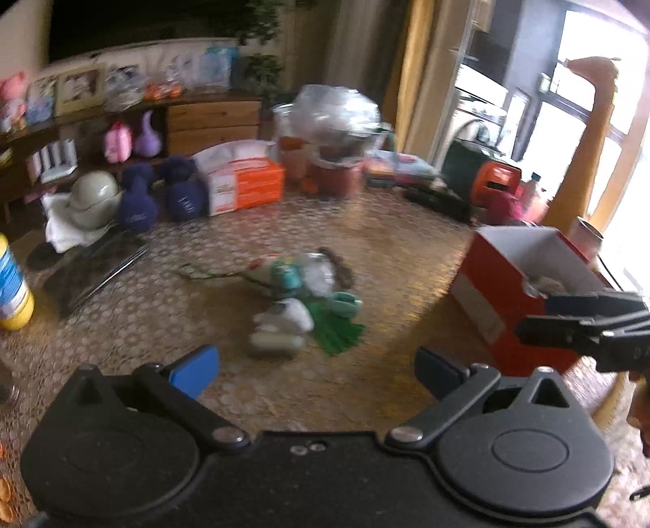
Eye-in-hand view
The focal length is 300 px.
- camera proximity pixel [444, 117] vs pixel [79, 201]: pixel [79, 201]
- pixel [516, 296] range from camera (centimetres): 29
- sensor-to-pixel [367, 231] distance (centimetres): 49
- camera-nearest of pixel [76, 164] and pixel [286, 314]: pixel [286, 314]
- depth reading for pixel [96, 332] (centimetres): 26
